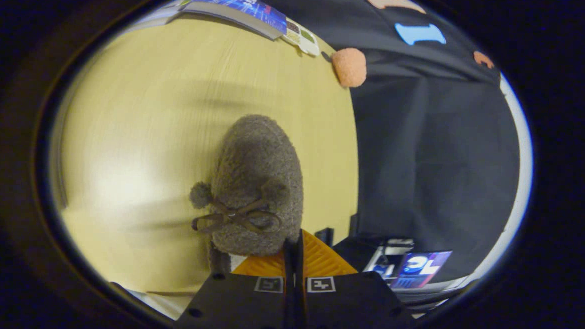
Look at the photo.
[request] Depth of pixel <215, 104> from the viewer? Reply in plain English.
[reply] About 18.1 centimeters from the camera.
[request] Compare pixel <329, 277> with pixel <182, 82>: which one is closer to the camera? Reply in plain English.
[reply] Pixel <329, 277> sits closer.
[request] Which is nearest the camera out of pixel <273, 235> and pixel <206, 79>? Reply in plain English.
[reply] Looks like pixel <273, 235>.
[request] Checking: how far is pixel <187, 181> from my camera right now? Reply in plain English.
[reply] Maybe 15.0 centimeters.
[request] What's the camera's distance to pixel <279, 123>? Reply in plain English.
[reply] 26.1 centimeters.
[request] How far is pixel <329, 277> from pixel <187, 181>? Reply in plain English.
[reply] Roughly 16.4 centimeters.
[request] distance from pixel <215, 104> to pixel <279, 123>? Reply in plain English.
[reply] About 11.2 centimeters, straight-line.
